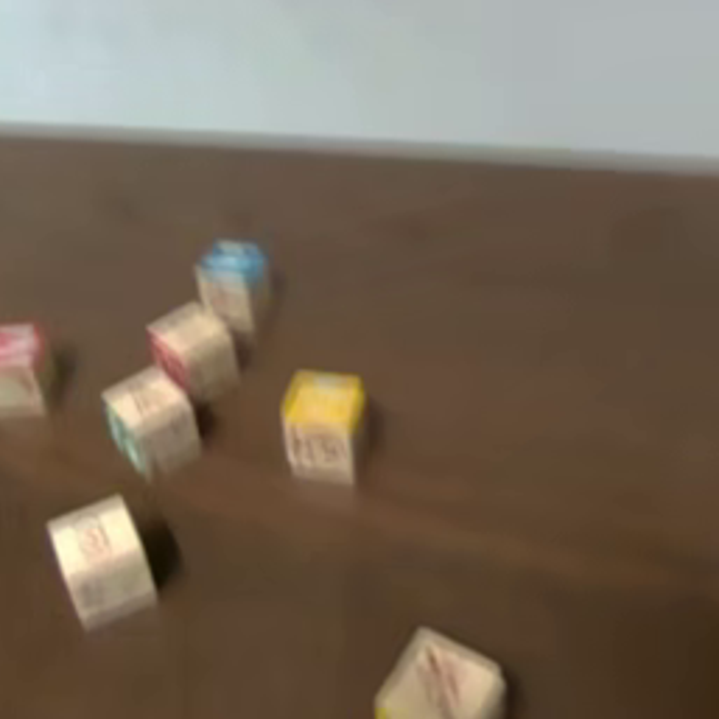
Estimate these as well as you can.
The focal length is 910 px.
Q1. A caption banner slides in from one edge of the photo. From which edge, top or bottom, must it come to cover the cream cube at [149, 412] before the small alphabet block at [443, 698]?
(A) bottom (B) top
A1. B

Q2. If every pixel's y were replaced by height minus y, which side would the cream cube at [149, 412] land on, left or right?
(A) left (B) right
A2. A

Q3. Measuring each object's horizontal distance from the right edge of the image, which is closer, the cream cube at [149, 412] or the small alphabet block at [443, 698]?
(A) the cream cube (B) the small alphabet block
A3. B

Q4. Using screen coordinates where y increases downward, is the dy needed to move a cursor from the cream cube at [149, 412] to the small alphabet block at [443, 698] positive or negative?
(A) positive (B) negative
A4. A

